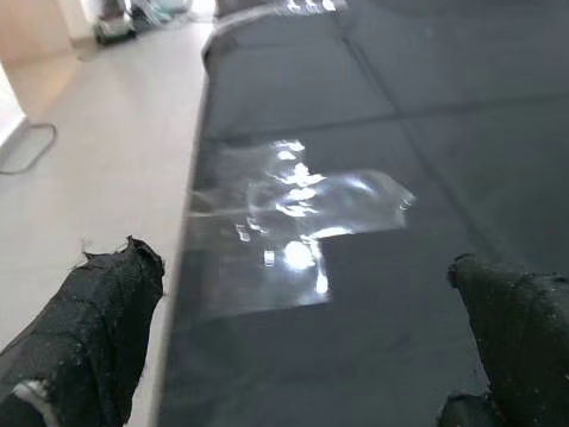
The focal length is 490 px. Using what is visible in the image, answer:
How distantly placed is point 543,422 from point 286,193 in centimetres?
23.3

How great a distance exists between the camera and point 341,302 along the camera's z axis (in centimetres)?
22.6

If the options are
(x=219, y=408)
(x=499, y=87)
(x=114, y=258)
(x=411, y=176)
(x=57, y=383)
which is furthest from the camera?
(x=499, y=87)

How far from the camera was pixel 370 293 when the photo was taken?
0.751ft

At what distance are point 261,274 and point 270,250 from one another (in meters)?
0.018

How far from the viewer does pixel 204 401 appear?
0.190 metres

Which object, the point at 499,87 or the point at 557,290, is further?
the point at 499,87

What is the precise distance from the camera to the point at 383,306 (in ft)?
0.726

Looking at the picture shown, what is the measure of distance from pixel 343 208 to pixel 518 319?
0.664 feet

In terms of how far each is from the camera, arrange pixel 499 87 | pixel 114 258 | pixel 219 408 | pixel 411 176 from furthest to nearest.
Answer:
1. pixel 499 87
2. pixel 411 176
3. pixel 219 408
4. pixel 114 258

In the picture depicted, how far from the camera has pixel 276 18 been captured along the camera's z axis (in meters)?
0.608

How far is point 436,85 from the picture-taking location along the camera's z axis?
0.395 metres

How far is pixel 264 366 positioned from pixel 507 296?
0.440ft

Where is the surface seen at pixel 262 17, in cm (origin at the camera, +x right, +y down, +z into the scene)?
(-2.9, -25.4, 62.0)

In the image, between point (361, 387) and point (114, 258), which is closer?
point (114, 258)

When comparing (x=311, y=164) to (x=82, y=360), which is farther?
(x=311, y=164)

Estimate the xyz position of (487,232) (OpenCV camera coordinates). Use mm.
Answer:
(102, 9, 246)

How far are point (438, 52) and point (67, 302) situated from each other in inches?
17.62

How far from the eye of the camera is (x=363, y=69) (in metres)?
0.440

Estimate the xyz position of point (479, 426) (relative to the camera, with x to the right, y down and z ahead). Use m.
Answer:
(0.035, 0.038, 0.088)

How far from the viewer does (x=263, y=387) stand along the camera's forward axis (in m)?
0.193

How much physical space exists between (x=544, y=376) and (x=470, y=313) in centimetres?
2.8

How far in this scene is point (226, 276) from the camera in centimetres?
24.6
